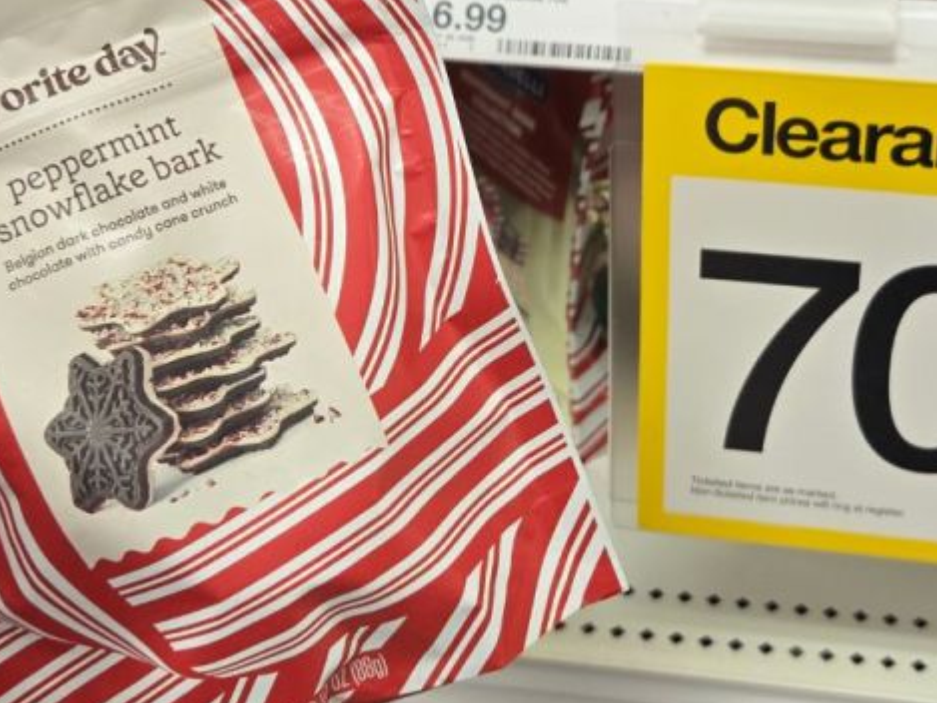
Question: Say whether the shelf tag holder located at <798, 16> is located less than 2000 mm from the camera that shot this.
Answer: yes

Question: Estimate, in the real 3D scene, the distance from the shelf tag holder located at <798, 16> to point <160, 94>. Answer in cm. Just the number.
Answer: 21.5

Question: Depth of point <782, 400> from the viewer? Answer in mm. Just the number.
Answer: 951

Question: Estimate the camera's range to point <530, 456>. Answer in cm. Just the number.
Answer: 88.5

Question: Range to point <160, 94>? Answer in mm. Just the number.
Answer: 820

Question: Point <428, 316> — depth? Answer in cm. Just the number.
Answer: 86.1

